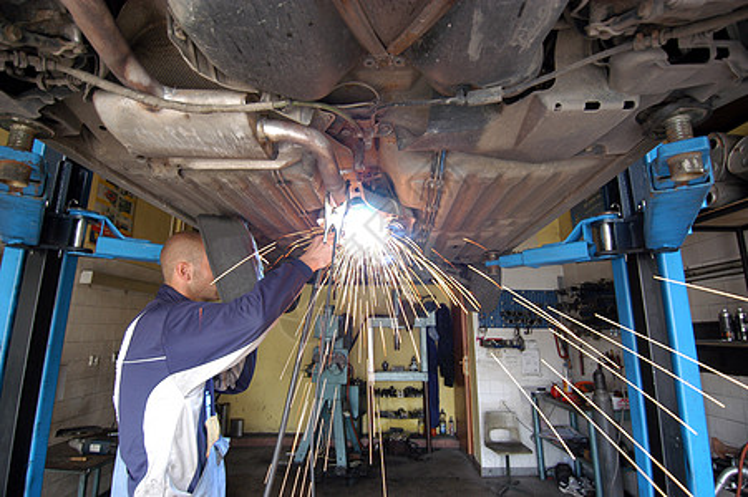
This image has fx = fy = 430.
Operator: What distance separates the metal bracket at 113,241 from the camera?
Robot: ~1.84 meters
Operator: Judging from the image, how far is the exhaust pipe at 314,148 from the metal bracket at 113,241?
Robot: ~1.05 meters
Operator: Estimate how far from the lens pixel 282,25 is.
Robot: ~1.11 meters
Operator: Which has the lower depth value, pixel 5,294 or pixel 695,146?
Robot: pixel 695,146
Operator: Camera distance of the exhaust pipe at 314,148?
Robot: ~1.41 meters
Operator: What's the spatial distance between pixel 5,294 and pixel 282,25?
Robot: ~1.60 meters
